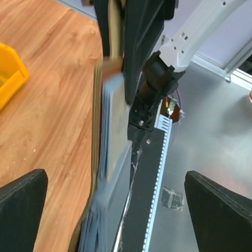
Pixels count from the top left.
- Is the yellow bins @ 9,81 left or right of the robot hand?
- left
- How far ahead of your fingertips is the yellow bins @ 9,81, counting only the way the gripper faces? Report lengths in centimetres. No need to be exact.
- 34 centimetres
